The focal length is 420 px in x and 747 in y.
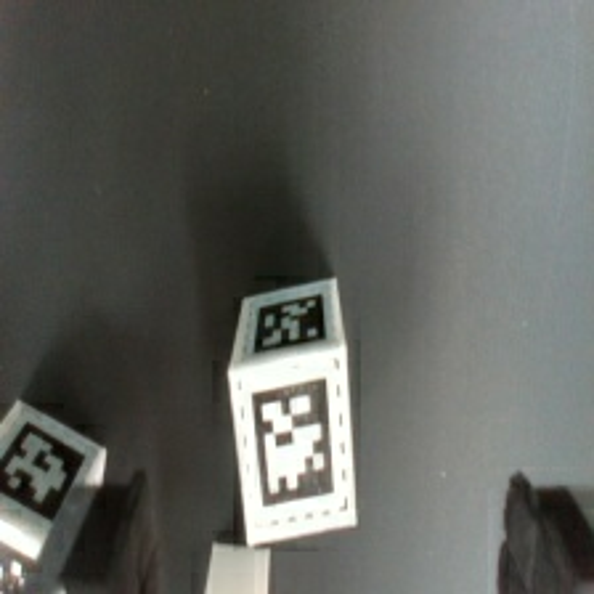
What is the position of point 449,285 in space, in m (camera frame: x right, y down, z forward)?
(0.048, -0.001, 0.135)

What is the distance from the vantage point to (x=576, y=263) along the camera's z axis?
0.439 ft

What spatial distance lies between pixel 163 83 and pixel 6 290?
6.4 centimetres

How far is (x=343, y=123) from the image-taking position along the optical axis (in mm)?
125

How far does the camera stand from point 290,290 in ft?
0.440

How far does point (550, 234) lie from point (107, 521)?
5.14 inches

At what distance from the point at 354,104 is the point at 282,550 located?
0.092 metres

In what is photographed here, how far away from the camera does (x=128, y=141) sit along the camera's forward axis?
12.6 cm

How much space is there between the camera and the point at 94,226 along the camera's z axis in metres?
0.130

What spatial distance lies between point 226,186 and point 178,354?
0.036 meters

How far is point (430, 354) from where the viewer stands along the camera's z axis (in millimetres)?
139

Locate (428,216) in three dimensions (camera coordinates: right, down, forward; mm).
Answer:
(40, -13, 131)

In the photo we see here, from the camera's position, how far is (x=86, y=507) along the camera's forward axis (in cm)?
7.5

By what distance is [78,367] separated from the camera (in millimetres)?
139

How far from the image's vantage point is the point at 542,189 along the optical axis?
0.129 meters

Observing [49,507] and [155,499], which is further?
[155,499]

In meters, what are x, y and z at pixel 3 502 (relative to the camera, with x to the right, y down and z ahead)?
(-0.085, 0.034, 0.119)

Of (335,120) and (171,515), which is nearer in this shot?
(335,120)

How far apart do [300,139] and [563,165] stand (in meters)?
0.080

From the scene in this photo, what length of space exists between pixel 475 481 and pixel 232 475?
0.281ft

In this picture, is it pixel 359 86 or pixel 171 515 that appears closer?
pixel 359 86
